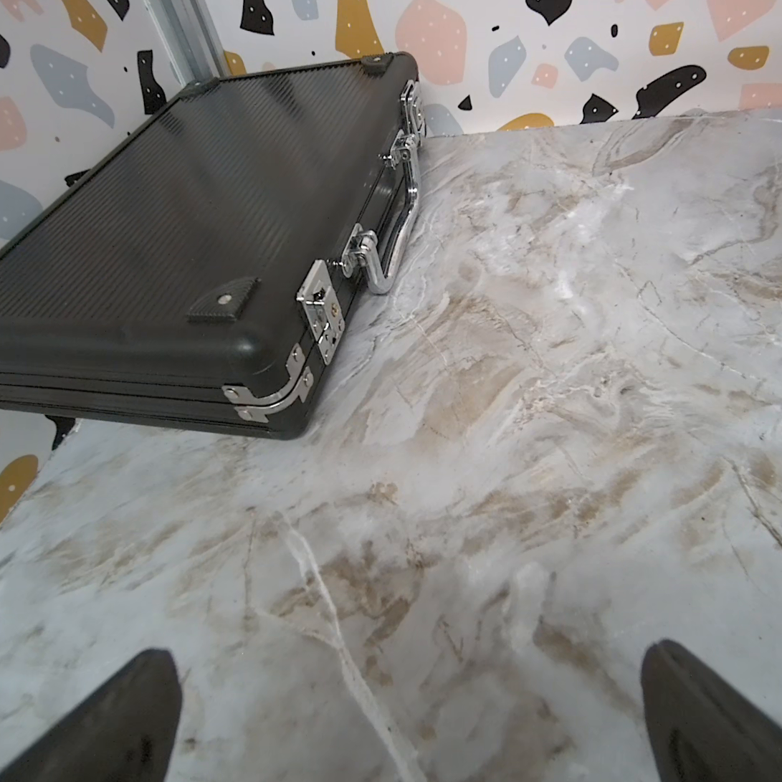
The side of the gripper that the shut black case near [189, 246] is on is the left.
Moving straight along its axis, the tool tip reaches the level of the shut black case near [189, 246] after 0.19 m.
